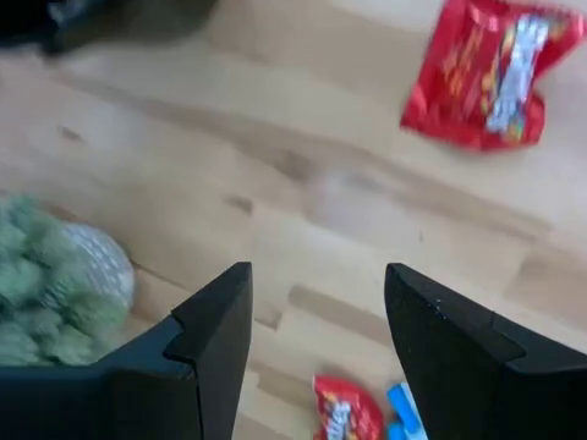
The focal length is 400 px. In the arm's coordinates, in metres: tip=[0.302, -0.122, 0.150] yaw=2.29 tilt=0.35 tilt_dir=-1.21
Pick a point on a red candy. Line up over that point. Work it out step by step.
Red candy: at (492, 73)
Spot straight below the gripper: (387, 192)
Offset right in the image: about 0.051 m
Offset up in the image: about 0.068 m
Image right, in the arm's axes = (cos(yaw), sin(yaw)) = (cos(2.29), sin(2.29)) = (-0.659, 0.752)
Image up, in the arm's axes = (-sin(yaw), cos(yaw)) = (-0.752, -0.659)
Move = offset right * image right + offset up * image up = 0.051 * (-0.659, 0.752) + 0.068 * (-0.752, -0.659) = (-0.085, -0.006) m
New position = tip + move = (0.302, -0.122) + (-0.085, -0.006) = (0.217, -0.128) m
Length of the move = sqrt((-0.085)^2 + (-0.006)^2) = 0.085 m
Lined up already (within 0.02 m)? 0.085 >= 0.02, so no
